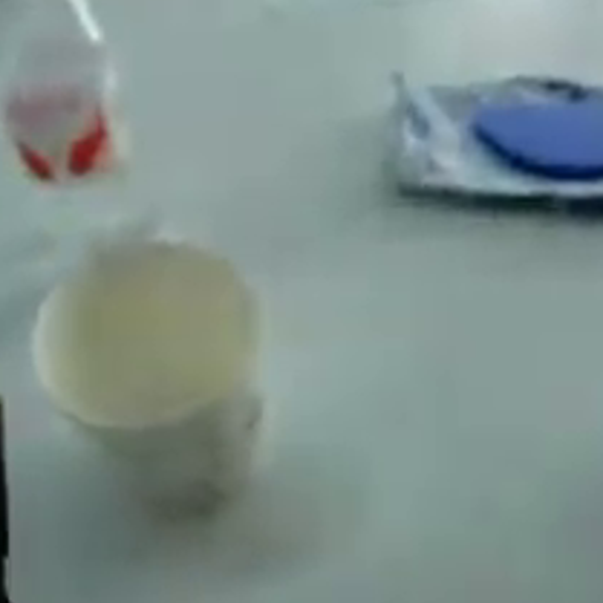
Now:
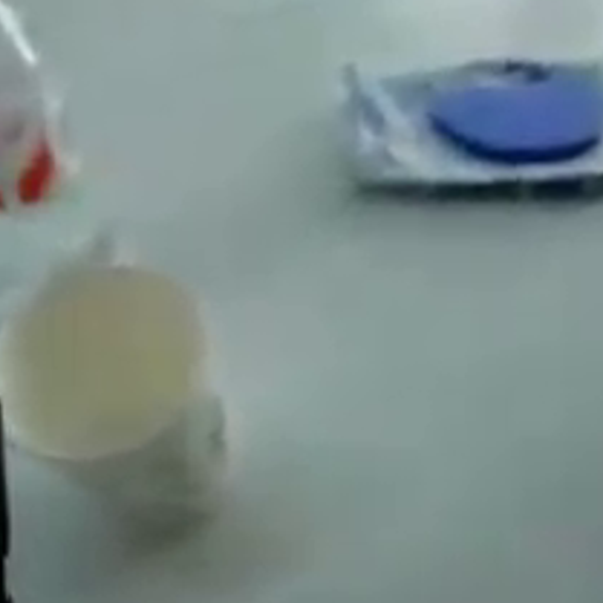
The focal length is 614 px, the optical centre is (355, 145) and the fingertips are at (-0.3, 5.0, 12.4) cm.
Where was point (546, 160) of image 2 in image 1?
[584, 177]
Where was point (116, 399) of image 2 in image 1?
[160, 371]
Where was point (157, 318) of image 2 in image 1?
[210, 295]
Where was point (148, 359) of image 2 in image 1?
[197, 334]
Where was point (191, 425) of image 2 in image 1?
[230, 404]
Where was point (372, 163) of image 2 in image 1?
[415, 168]
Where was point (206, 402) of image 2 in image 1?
[251, 381]
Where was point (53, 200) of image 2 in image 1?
[102, 175]
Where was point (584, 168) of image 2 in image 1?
out of view
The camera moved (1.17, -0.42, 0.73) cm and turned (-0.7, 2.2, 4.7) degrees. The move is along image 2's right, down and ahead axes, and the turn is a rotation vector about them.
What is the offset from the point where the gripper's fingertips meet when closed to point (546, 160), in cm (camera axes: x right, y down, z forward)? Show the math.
In image 1: (584, 177)
Lens distortion: too large to triangulate
Estimated depth: about 33.0 cm
Right of the camera: about 10.7 cm
Down from the camera: about 0.8 cm
From the fingertips = (right, down, depth) - fingertips = (10.7, 0.8, 33.0) - (-0.3, 5.0, 12.4) = (11.0, -4.2, 20.6) cm
Between the fingers? no
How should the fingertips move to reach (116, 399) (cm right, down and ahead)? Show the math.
In image 1: (160, 371)
Lens distortion: too large to triangulate
Estimated depth: about 15.5 cm
Right of the camera: about -6.8 cm
Down from the camera: about 7.3 cm
From the fingertips = (right, down, depth) - fingertips = (-6.8, 7.3, 15.5) - (-0.3, 5.0, 12.4) = (-6.5, 2.3, 3.1) cm
Between the fingers? no
